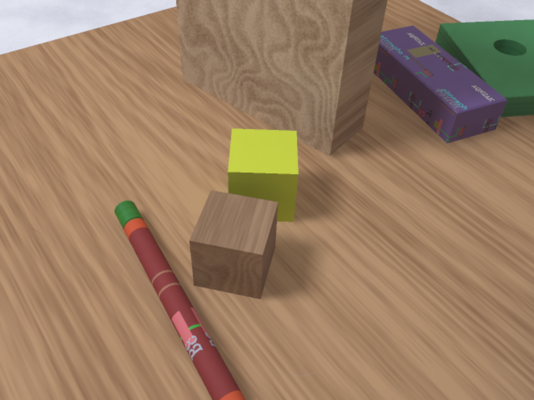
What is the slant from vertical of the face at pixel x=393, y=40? Roughly 90 deg
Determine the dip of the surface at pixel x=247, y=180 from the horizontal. Roughly 90 deg
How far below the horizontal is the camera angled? Roughly 45 deg
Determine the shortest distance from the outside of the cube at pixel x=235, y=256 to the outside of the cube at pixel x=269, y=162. Roughly 11mm
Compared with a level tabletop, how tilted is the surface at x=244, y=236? Roughly 0 deg
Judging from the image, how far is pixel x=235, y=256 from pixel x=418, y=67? Roughly 171mm
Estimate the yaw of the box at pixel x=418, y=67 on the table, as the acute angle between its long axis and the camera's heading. Roughly 26 deg
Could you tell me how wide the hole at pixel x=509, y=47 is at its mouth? Roughly 20mm
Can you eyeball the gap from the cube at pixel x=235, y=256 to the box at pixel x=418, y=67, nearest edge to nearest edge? Roughly 118mm
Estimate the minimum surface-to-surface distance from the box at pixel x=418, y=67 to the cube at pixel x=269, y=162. Roughly 88mm
